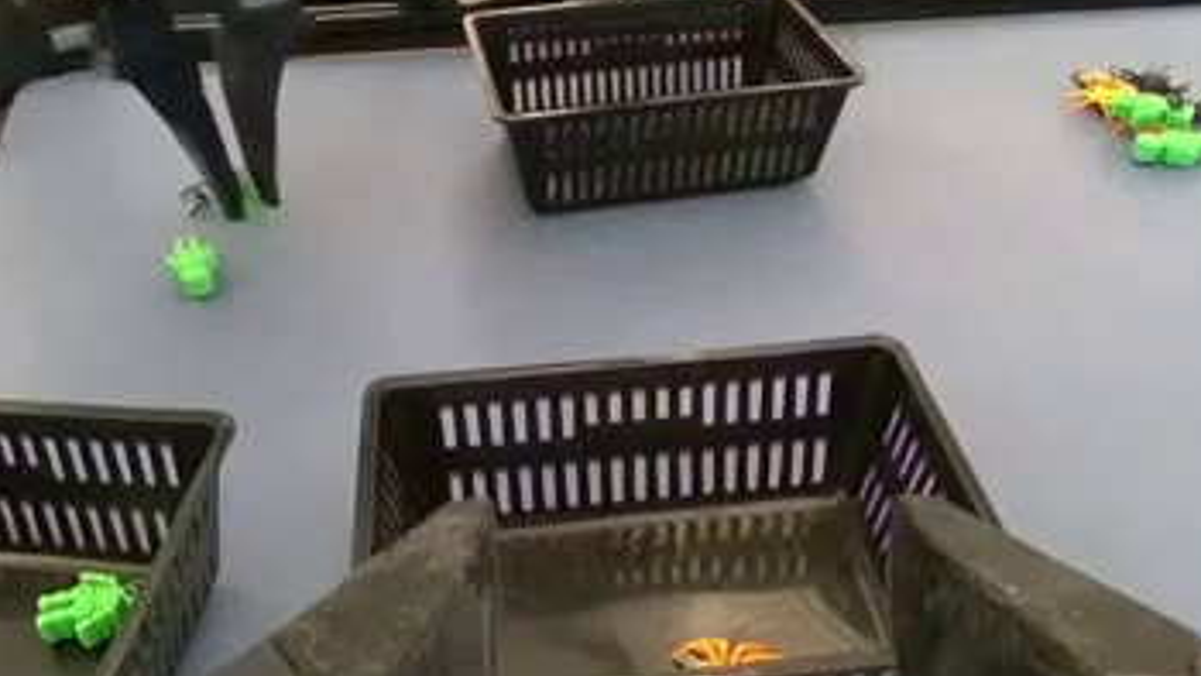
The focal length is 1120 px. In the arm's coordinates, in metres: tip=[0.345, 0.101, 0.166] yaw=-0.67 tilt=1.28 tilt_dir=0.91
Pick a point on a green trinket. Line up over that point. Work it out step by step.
Green trinket: at (84, 602)
Spot straight below the gripper: below the image
Offset right in the image ~ -0.158 m
Offset up in the image ~ 0.133 m
Image right, in the arm's axes = (cos(yaw), sin(yaw)) = (cos(-0.67), sin(-0.67)) = (0.784, -0.621)
Image up, in the arm's axes = (-sin(yaw), cos(yaw)) = (0.621, 0.784)
Move = offset right * image right + offset up * image up = -0.158 * (0.784, -0.621) + 0.133 * (0.621, 0.784) = (-0.041, 0.202) m
New position = tip + move = (0.345, 0.101) + (-0.041, 0.202) = (0.304, 0.303) m
Length of the move = sqrt((-0.041)**2 + 0.202**2) = 0.206 m
Lined up already (within 0.02 m)? 0.206 >= 0.02, so no
